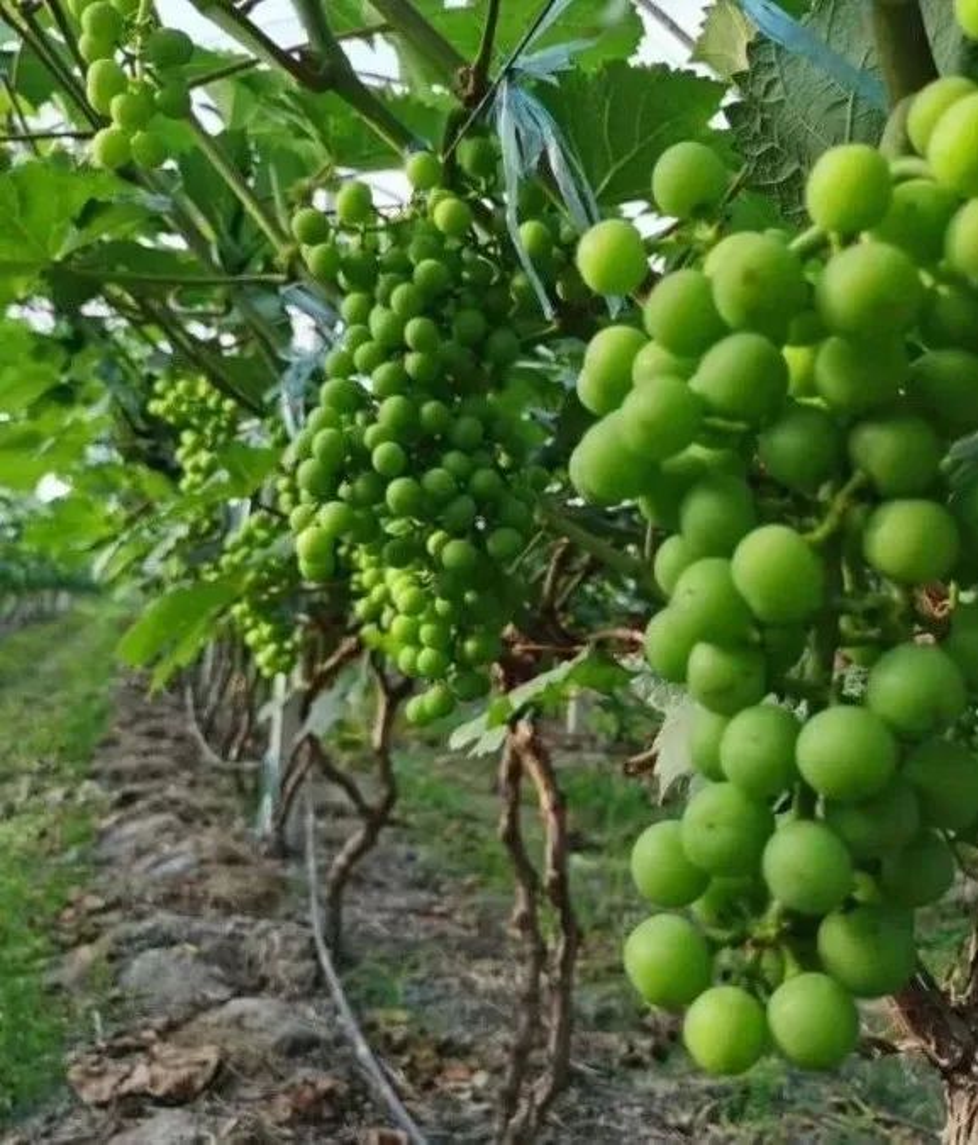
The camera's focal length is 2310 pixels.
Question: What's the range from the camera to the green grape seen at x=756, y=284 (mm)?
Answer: About 444 millimetres

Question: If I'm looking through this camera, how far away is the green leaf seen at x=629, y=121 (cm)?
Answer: About 73.9 centimetres

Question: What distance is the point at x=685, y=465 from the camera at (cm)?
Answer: About 46.3 centimetres

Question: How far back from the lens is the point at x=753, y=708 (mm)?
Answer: About 451 millimetres

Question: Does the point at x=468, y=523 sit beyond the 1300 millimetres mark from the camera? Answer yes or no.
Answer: No

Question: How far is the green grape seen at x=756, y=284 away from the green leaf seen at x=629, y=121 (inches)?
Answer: About 12.1 inches

